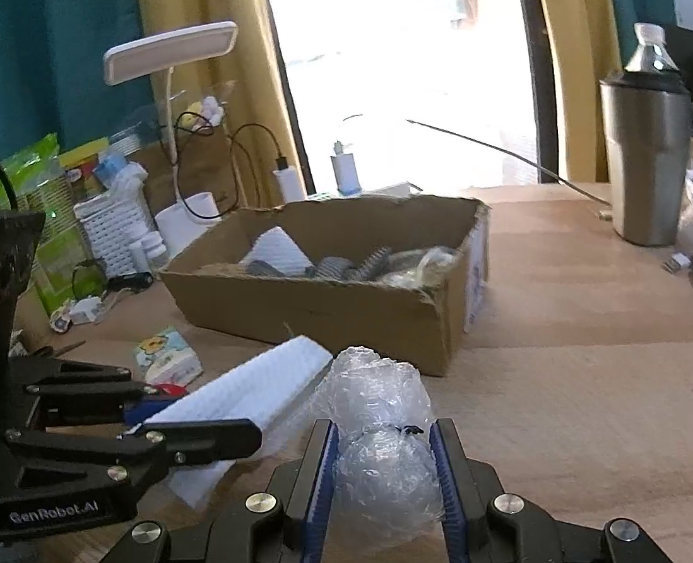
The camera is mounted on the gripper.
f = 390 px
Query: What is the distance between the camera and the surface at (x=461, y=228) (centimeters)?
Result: Somewhere near 29.5cm.
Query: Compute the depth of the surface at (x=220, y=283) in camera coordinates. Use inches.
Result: Roughly 10.8in from the viewpoint.
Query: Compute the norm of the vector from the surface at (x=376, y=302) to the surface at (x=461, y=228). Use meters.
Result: The distance is about 0.124m.
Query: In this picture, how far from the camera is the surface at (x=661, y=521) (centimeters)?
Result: Roughly 10.3cm from the viewpoint.
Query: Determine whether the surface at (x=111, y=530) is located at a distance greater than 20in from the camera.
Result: No
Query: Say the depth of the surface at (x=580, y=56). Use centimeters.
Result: The surface at (x=580, y=56) sits about 71.6cm away.
